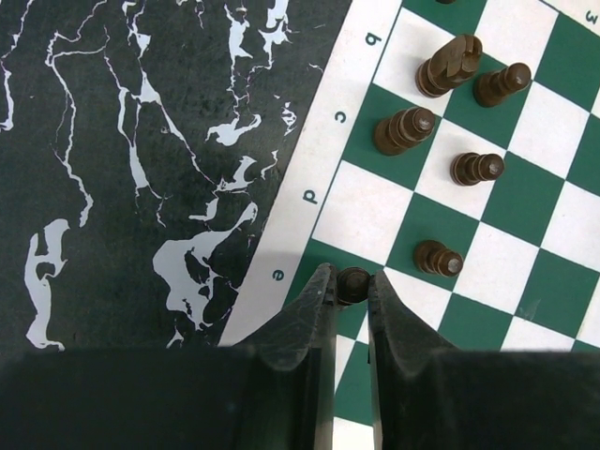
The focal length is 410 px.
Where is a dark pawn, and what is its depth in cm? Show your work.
Pixel: (497, 83)
Endpoints: (474, 97), (529, 70)
Apparent span = sqrt((529 - 474)^2 + (97 - 70)^2) = 61 px
Real span: about 2.8 cm
Depth = focal length * real span / apparent span = 410 * 2.8 / 61 = 18.8 cm
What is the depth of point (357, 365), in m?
0.19
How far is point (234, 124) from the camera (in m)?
0.17
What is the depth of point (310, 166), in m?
0.18
